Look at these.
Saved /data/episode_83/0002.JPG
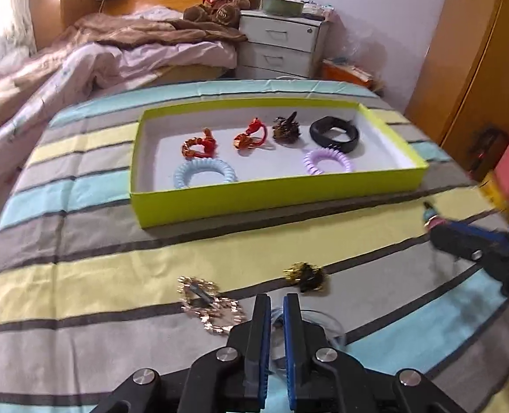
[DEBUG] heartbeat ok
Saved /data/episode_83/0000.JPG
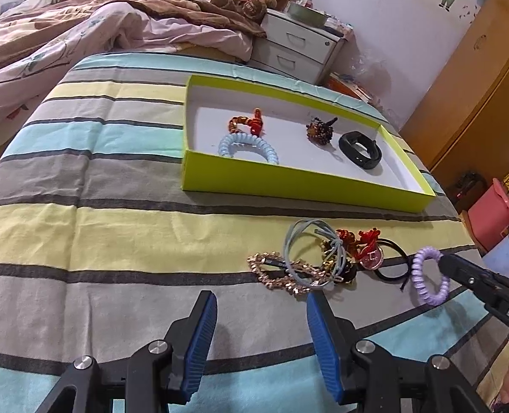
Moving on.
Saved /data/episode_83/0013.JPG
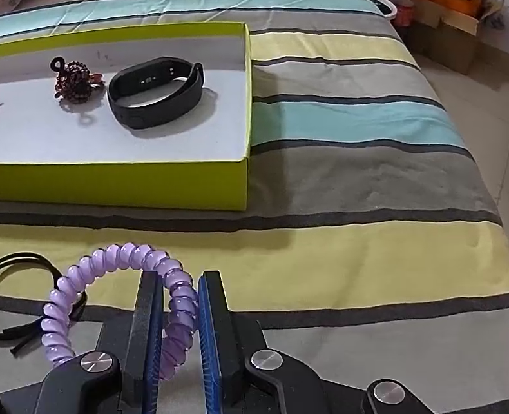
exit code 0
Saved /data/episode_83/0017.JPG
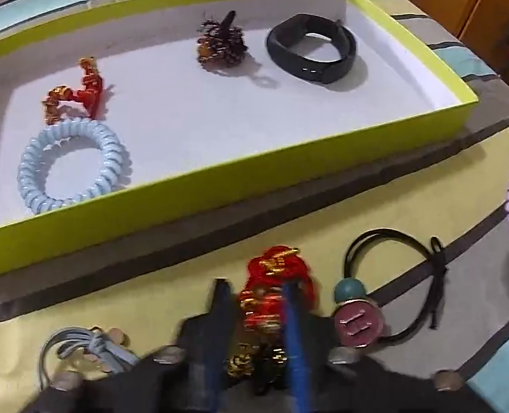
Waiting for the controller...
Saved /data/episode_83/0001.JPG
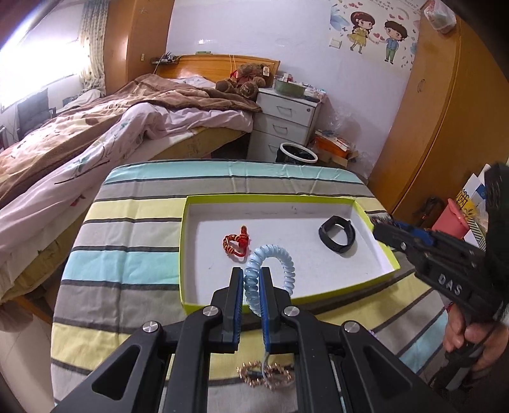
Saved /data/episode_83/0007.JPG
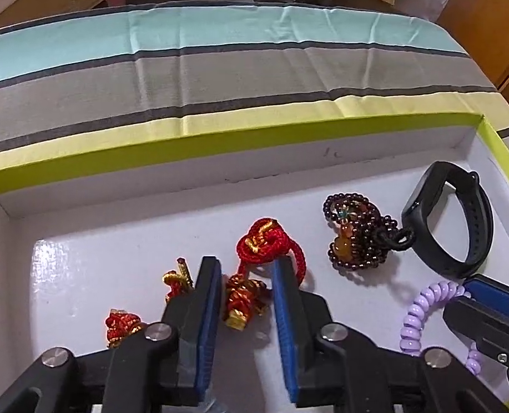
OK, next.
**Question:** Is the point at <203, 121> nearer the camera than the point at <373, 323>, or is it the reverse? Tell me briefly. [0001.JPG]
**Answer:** The point at <373, 323>.

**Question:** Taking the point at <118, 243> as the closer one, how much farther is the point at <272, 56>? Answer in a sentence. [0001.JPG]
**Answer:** It's 102.9 cm farther away.

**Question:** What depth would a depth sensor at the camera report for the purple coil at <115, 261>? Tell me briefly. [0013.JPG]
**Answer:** Roughly 13.0 cm.

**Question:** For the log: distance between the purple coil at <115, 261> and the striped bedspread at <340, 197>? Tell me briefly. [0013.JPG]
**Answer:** Estimated: 12.1 cm.

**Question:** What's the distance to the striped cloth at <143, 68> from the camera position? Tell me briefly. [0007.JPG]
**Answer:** 18.1 cm from the camera.

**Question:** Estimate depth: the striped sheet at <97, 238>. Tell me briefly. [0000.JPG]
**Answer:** 13.5 cm or so.

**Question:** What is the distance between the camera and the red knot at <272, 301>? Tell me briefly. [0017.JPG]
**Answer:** 11.6 cm from the camera.

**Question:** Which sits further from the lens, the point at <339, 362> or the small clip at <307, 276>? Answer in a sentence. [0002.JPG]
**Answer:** The small clip at <307, 276> is the more distant one.

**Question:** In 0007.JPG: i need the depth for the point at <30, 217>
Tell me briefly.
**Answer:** Depth: 12.3 cm.

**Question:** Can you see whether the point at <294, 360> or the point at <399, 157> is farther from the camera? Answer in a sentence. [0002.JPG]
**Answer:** I'd go with the point at <399, 157>.

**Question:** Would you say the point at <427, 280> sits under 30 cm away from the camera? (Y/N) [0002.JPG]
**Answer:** Y

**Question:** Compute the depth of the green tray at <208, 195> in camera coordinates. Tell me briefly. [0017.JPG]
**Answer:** 13.2 cm.

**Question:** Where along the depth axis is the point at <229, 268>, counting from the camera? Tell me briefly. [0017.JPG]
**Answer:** 13.4 cm from the camera.

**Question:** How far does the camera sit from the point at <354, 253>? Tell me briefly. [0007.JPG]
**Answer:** Maybe 13.5 cm.

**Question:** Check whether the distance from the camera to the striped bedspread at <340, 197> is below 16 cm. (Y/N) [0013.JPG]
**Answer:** N

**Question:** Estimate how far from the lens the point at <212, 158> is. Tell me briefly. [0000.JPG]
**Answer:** Close to 16.6 cm.

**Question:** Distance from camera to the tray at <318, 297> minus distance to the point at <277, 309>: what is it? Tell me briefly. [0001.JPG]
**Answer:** Just about 10.2 cm.

